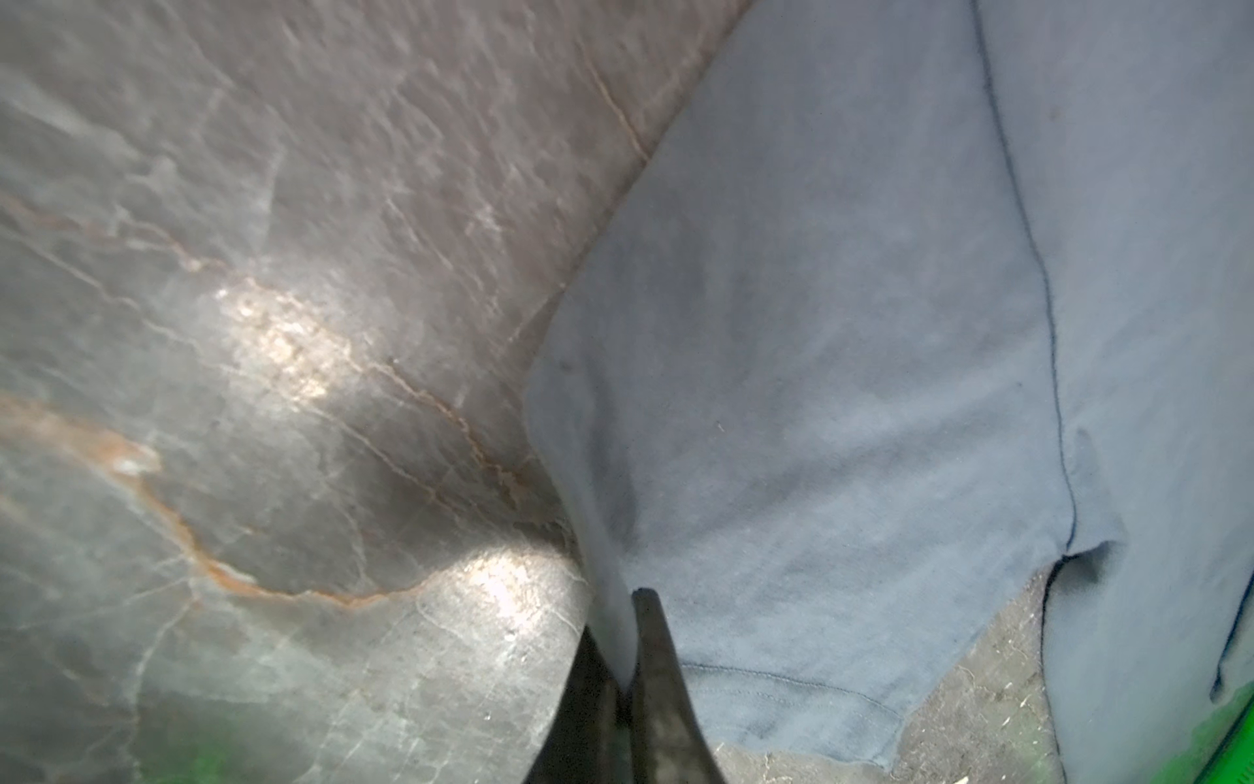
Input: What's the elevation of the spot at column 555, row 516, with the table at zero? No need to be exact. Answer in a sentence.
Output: Its height is 0.00 m.
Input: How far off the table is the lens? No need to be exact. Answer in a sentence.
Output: It's 0.08 m up.
